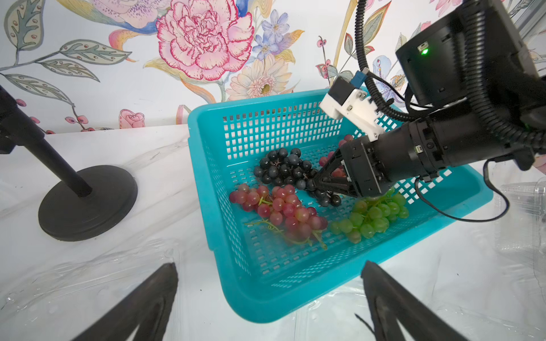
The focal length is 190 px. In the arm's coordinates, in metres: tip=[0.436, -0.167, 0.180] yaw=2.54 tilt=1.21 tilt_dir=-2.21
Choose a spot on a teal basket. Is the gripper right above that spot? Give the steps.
Teal basket: pixel (275, 275)
Going straight down, the gripper lands at: (260, 300)
Error right in the image ≈ 0.026 m
Error up in the image ≈ 0.042 m
Image right, in the arm's axes = (cos(yaw), sin(yaw)) = (cos(2.54), sin(2.54)) = (-0.824, 0.566)
Image up, in the arm's axes = (-sin(yaw), cos(yaw)) = (-0.566, -0.824)
Move = error right × image right + error up × image up = 0.026 × (-0.824, 0.566) + 0.042 × (-0.566, -0.824) = (-0.045, -0.020) m
Target = tip + move = (0.436, -0.167) + (-0.045, -0.020) = (0.391, -0.187) m
Length of the move = √((-0.045)² + (-0.020)²) = 0.049 m
Lined up (within 0.02 m)? 0.049 ≥ 0.02, so no
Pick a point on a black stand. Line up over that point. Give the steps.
Black stand: pixel (88, 203)
Going straight down, the gripper lands at: (260, 300)
Error right in the image ≈ -0.232 m
Error up in the image ≈ 0.114 m
Image right, in the arm's axes = (cos(yaw), sin(yaw)) = (cos(2.54), sin(2.54)) = (-0.824, 0.566)
Image up, in the arm's axes = (-sin(yaw), cos(yaw)) = (-0.566, -0.824)
Move = error right × image right + error up × image up = -0.232 × (-0.824, 0.566) + 0.114 × (-0.566, -0.824) = (0.127, -0.225) m
Target = tip + move = (0.436, -0.167) + (0.127, -0.225) = (0.563, -0.392) m
Length of the move = √(0.127² + (-0.225)²) = 0.258 m
Lined up already (within 0.02 m)? 0.258 ≥ 0.02, so no
